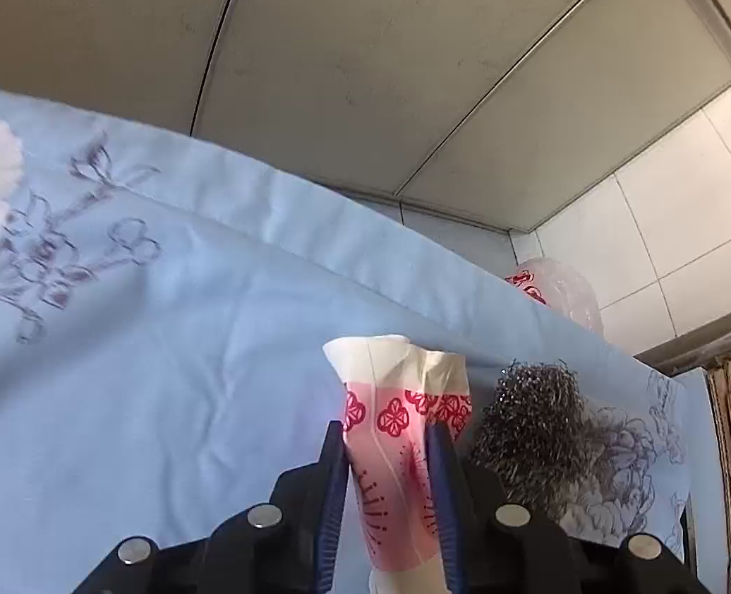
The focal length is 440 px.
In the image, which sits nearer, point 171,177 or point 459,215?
point 171,177

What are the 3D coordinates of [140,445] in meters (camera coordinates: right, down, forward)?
(-0.072, 0.045, 0.119)

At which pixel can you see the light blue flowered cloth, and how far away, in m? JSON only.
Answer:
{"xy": [76, 412], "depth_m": 0.112}

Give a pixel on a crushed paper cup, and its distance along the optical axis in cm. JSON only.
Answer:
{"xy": [387, 384], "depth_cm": 12.4}

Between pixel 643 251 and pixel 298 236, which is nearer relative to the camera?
pixel 298 236

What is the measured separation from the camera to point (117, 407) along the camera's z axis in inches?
4.71

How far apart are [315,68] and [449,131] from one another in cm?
25.4

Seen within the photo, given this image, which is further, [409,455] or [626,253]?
[626,253]

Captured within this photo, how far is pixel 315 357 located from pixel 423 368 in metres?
0.05

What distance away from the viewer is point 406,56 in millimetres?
530

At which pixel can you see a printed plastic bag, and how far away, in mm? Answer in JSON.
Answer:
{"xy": [556, 285], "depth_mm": 753}

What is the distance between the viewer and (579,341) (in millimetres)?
217

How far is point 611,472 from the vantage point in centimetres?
20.9

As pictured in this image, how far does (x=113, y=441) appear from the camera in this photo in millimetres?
115

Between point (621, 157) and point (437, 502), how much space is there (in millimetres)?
879

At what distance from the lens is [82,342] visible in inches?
4.74

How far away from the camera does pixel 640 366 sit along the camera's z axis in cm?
23.8

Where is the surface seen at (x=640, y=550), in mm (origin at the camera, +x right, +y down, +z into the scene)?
(49, 45, 57)

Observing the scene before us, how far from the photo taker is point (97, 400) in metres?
0.12
